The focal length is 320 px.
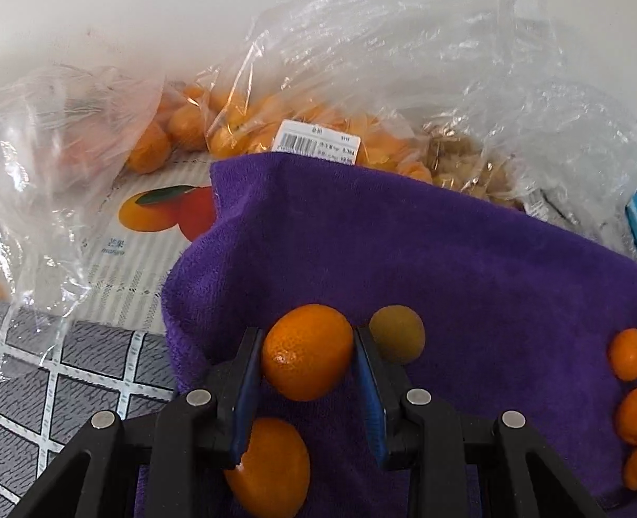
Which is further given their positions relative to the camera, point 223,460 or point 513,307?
point 513,307

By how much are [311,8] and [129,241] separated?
0.200 m

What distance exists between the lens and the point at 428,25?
0.187m

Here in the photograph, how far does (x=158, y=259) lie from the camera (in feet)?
0.552

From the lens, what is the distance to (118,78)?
18.6cm

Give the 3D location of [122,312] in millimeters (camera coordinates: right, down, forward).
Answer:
(-98, 27, 139)

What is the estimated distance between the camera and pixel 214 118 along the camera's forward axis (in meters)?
0.215

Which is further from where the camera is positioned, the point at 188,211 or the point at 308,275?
the point at 188,211

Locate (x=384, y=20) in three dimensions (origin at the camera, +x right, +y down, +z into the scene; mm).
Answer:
(50, -173, 185)

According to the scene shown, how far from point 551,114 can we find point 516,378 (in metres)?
0.223

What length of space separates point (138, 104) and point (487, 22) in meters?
0.277

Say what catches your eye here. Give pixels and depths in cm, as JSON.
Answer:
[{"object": "oval fruit", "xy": [307, 351], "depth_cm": 10.0}, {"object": "dull yellowish fruit", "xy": [396, 335], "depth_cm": 13.2}, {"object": "towel", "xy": [496, 289], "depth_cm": 18.1}]

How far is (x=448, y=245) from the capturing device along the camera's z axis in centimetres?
18.8

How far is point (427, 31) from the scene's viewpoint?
191mm

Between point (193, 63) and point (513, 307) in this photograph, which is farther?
point (193, 63)

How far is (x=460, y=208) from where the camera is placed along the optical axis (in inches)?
7.10

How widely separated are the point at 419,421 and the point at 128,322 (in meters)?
0.135

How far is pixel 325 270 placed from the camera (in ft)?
0.551
